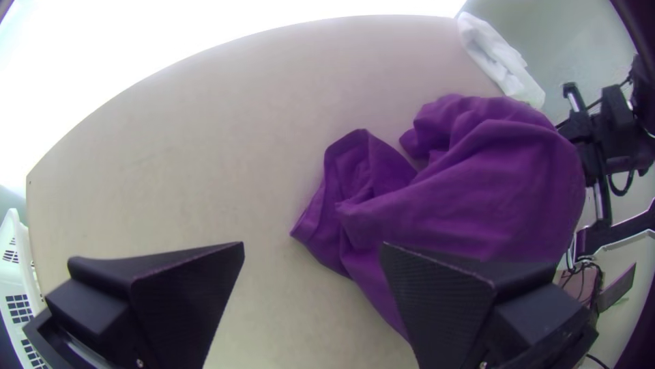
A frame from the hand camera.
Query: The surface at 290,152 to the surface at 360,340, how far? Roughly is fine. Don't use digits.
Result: Twenty-three centimetres
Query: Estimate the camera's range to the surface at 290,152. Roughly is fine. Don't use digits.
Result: Twenty-seven centimetres
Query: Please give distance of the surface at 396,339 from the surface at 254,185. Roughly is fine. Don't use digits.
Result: Twenty-five centimetres
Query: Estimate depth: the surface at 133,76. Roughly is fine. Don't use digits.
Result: Twenty-seven centimetres
